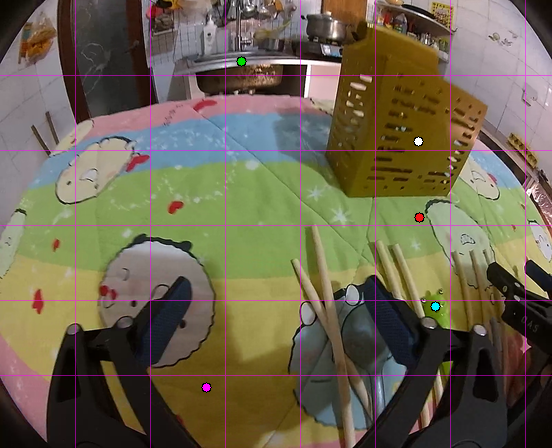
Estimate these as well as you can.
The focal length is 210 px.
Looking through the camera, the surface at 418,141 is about 14.6 cm away.
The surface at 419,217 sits 17.3 cm from the camera.
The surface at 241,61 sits 70.5 cm from the camera.
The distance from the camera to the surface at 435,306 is 10.9 cm.
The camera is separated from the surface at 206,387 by 8.7 cm.
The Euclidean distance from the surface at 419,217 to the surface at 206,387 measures 21.9 cm.
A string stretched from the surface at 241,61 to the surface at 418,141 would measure 85.7 cm.
